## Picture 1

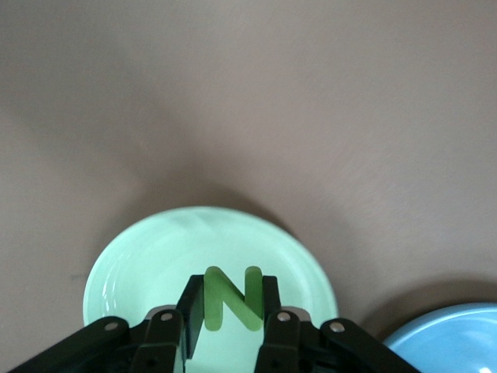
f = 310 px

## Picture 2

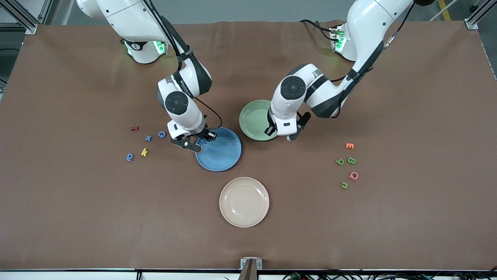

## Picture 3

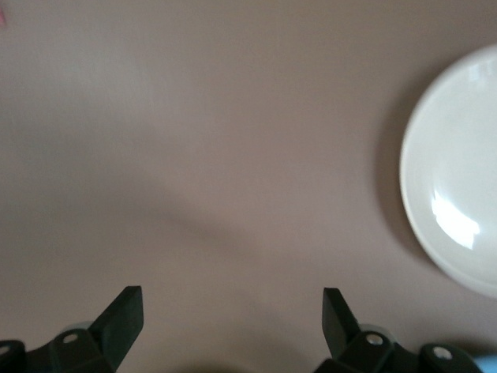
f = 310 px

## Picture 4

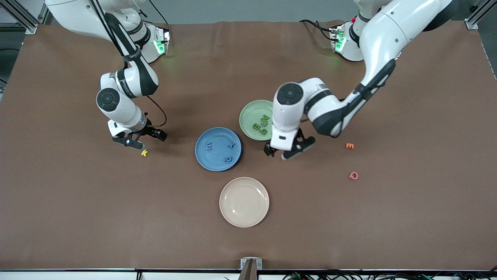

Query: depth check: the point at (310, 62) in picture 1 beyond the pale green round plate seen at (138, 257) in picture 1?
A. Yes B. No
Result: B
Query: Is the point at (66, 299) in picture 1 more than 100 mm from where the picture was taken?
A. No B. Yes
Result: B
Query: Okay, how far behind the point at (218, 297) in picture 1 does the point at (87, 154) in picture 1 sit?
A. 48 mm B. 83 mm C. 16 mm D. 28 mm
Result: B
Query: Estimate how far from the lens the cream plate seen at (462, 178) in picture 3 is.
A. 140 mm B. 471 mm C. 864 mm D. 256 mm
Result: D
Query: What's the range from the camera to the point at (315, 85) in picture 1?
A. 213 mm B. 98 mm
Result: A
